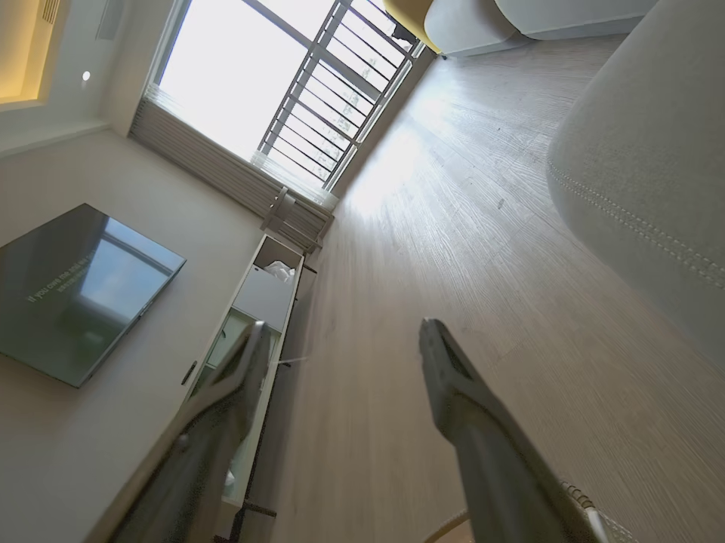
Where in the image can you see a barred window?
[282, 99]

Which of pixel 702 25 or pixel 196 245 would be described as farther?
pixel 196 245

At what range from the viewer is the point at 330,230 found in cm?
330.8

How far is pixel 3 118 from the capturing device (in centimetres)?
229.9

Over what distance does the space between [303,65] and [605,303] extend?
330.4 centimetres

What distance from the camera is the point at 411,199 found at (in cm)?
181.3

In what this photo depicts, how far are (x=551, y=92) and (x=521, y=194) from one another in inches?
15.31

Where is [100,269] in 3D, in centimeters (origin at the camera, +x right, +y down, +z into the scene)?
(-141.8, -0.8, 195.3)

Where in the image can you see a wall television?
[48,291]

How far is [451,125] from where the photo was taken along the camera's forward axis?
6.041 ft

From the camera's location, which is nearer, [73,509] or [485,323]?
[485,323]

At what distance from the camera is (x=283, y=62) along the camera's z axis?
3.24 m

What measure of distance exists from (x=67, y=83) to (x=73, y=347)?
2267 millimetres

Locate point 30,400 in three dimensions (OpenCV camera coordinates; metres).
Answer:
(-1.307, 0.513, 1.383)

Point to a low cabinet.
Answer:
(262, 299)

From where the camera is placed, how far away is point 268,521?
1399 mm

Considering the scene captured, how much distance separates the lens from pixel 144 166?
3110 millimetres

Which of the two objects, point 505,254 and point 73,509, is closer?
point 505,254

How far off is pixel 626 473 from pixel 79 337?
1.97 metres

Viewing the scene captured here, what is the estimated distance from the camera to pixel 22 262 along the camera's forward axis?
67.02 inches
